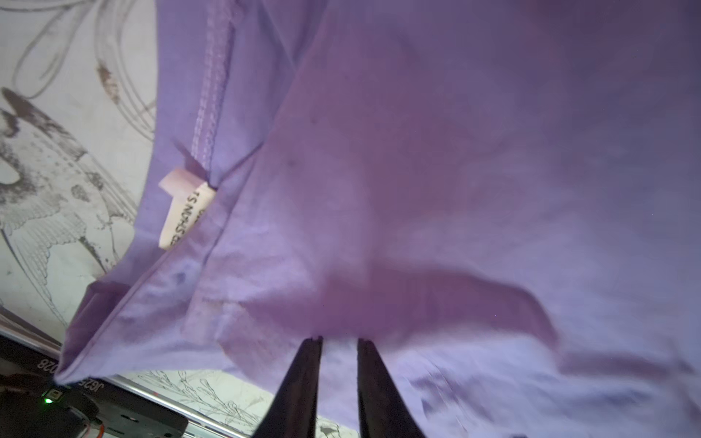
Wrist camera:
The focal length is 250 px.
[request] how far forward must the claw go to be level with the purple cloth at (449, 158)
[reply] 0.02 metres
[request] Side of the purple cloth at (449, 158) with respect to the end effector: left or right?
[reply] right
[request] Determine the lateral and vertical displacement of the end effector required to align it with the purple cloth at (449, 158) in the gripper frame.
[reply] right by 0.04 metres and up by 0.07 metres
